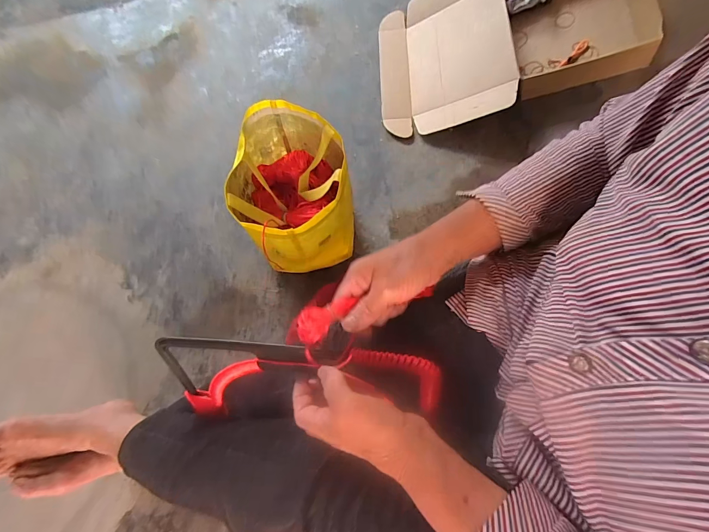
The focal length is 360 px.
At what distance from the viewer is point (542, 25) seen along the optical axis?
2.914 ft

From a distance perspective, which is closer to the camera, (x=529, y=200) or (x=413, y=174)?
(x=529, y=200)

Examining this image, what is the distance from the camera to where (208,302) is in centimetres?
80.0

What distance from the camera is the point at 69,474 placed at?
564mm

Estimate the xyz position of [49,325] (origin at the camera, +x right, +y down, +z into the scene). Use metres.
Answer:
(-0.684, 0.133, 0.798)

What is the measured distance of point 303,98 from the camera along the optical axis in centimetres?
96.0

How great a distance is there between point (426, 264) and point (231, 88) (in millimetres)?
938

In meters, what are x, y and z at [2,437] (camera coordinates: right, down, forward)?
(-0.517, 0.252, 0.523)

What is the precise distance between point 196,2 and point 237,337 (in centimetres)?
108.7

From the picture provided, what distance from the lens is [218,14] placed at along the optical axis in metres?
1.105

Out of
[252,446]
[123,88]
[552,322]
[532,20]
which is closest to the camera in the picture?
[552,322]

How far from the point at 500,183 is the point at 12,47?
1.539 m

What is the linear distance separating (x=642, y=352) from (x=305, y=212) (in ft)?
1.868

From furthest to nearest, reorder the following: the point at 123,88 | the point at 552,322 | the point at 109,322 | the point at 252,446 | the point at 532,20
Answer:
the point at 123,88, the point at 532,20, the point at 109,322, the point at 252,446, the point at 552,322

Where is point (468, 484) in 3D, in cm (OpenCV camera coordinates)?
(8.6, 16.5, 26.8)

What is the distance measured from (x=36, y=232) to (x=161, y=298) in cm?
38.5

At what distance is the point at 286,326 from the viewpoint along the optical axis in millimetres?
793

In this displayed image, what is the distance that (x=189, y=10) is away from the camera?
1.125m

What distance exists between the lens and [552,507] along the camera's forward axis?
275mm

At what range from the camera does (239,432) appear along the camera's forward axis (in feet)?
1.427

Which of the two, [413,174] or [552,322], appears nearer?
[552,322]

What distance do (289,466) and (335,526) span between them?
2.81 inches

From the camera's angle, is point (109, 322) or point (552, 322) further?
point (109, 322)
